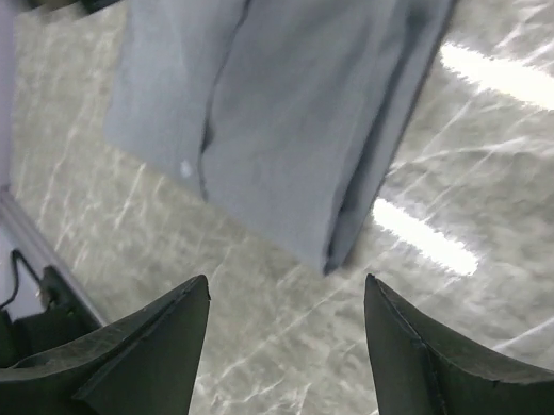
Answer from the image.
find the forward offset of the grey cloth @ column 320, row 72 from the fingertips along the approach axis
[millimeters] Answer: 140
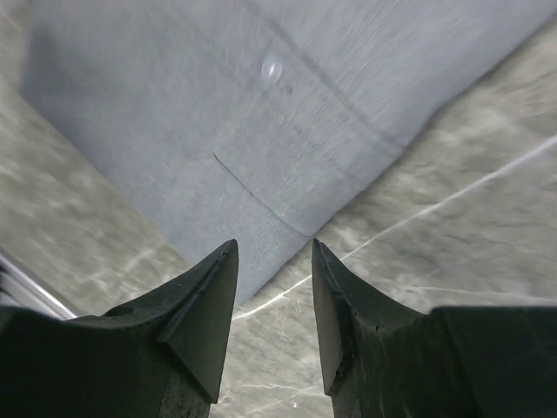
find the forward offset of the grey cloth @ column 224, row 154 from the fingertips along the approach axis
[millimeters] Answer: 63
